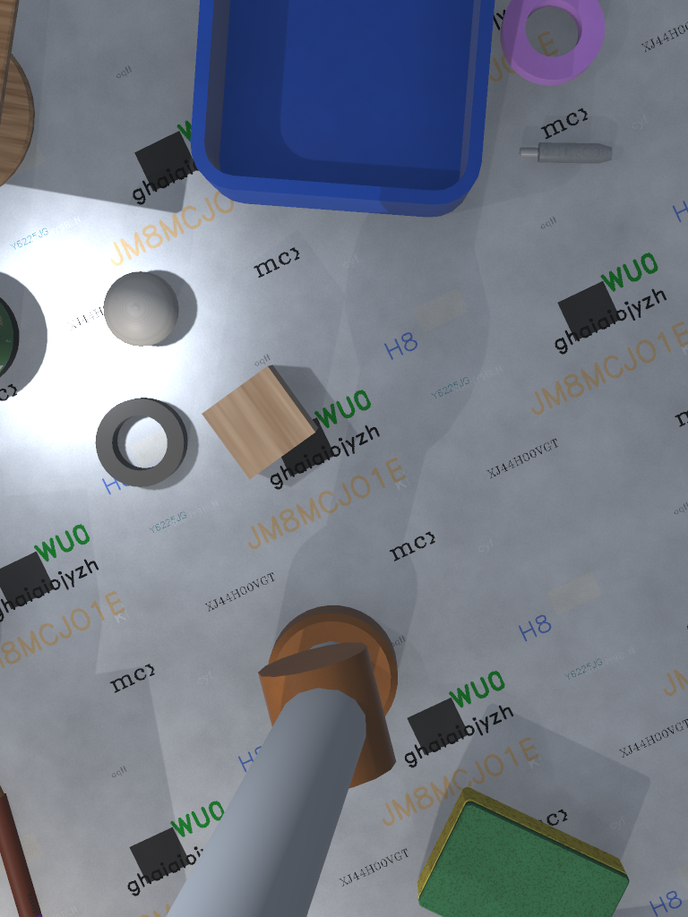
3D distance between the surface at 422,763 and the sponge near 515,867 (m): 0.081
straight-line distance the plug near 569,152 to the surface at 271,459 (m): 0.244
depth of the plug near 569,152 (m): 0.885
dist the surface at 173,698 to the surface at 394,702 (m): 0.132
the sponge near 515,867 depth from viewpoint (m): 0.893
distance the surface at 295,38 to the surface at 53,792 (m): 0.468
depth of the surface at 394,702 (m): 0.922
